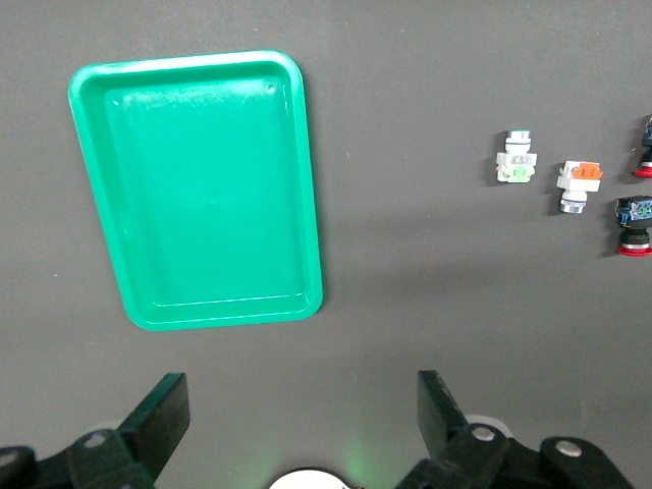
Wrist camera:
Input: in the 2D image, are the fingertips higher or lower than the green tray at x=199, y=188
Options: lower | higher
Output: lower
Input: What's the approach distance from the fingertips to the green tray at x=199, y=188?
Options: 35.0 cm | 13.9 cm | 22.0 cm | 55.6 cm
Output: 35.0 cm
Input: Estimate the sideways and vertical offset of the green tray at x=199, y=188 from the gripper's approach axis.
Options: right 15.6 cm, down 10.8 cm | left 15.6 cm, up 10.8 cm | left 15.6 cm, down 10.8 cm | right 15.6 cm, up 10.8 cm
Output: left 15.6 cm, up 10.8 cm
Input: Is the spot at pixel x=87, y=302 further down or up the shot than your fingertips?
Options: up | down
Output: up
